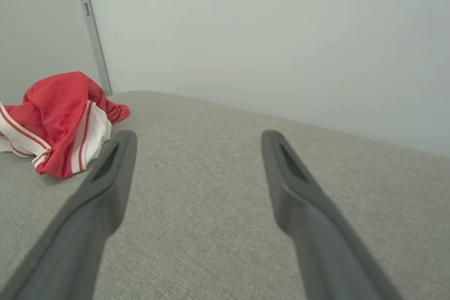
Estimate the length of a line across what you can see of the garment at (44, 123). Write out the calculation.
Actual size ≈ 14.2 cm
Edge pixels: (19, 156), (84, 74)
Size in pixels = √((84 - 19)² + (156 - 74)²) = 105 px
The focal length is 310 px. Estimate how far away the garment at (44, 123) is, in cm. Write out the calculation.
Distance from the camera = focal length × actual size / size in pixels = 310 × 14.2 / 105 = 41.9 cm
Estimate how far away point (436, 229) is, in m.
0.25
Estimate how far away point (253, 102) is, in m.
0.70
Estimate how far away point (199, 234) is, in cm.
27.5
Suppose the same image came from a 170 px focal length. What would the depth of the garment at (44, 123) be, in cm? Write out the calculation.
Distance from the camera = focal length × actual size / size in pixels = 170 × 14.2 / 105 = 23.0 cm
